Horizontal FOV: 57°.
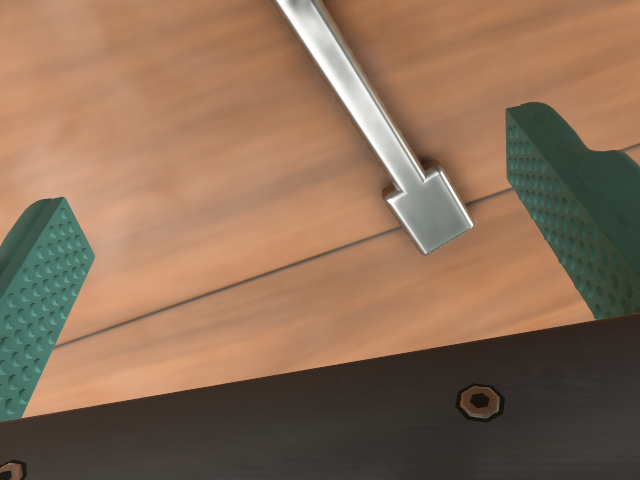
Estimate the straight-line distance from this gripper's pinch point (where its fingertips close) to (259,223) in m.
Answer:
0.062

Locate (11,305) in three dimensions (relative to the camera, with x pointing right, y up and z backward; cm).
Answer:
(-6.2, -1.3, -11.9)

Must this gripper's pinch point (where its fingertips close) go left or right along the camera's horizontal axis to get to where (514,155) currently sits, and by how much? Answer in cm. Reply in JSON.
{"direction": "right", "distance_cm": 5.5}

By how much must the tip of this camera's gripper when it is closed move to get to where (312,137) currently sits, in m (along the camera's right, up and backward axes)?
(0.006, 0.020, -0.044)

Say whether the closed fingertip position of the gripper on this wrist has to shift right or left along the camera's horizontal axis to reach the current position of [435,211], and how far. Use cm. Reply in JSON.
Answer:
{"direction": "right", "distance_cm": 5.0}

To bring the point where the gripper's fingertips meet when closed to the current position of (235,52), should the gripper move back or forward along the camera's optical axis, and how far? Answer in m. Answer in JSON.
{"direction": "forward", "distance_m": 0.023}

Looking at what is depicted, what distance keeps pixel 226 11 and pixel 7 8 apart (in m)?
0.057

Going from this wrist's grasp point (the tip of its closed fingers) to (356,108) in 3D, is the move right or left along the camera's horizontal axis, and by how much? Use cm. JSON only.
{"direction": "right", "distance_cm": 2.0}

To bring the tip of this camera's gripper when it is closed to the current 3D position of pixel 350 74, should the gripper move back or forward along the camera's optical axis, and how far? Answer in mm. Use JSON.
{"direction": "forward", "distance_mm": 25}

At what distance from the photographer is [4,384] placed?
0.113 m

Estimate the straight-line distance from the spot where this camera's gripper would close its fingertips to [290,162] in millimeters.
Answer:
50

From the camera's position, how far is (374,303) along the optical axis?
0.247m

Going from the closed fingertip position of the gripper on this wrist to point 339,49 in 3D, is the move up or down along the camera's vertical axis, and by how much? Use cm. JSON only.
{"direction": "up", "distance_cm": 4.2}

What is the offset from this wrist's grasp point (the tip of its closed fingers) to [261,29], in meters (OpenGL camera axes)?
(-0.009, 0.047, -0.020)

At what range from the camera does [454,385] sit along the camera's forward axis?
0.201ft

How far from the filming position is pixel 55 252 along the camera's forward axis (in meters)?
0.139

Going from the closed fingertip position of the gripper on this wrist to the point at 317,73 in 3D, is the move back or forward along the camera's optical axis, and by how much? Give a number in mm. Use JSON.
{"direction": "forward", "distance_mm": 31}

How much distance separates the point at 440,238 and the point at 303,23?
0.096 meters

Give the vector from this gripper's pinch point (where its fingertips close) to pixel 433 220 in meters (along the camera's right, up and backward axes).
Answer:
(0.050, -0.007, -0.064)
